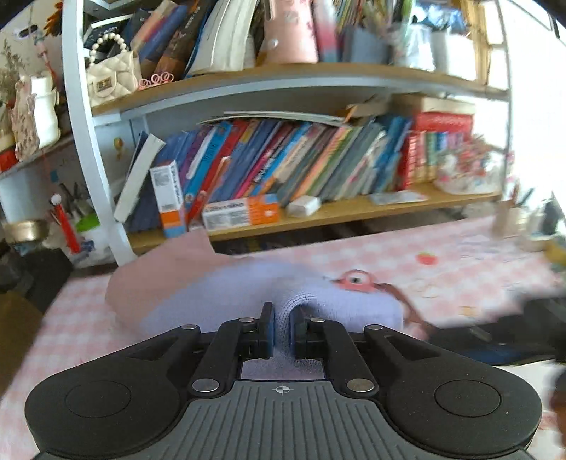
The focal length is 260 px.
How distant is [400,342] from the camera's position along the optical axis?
0.080m

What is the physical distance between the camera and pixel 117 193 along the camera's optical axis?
17.16 inches

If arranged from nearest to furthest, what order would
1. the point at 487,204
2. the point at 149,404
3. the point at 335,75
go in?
the point at 149,404 < the point at 335,75 < the point at 487,204

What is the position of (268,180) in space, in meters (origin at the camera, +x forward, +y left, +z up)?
(0.523, 0.032, 0.127)

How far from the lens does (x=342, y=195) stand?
0.560 meters

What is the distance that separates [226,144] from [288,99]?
244 millimetres

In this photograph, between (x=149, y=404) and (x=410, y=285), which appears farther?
(x=410, y=285)

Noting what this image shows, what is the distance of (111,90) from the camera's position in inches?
12.88

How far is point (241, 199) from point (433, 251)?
382 millimetres

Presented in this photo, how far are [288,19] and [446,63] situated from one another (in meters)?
0.311

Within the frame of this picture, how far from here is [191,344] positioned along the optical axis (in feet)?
0.272

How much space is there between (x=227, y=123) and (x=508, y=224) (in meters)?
0.620

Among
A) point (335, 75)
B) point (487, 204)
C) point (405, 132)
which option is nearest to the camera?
point (335, 75)

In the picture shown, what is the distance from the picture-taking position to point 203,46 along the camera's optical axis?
0.319 metres

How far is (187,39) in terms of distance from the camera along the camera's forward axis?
1.170 feet

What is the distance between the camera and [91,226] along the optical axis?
0.483 meters

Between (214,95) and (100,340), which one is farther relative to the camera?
(214,95)

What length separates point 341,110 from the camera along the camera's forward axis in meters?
0.520

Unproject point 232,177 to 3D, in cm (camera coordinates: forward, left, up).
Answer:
(50.9, 10.3, 13.3)

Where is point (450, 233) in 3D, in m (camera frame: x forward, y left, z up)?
(0.477, -0.347, 0.024)

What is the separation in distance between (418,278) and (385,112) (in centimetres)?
41.3

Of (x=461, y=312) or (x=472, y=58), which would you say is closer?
(x=461, y=312)

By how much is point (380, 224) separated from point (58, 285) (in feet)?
2.546
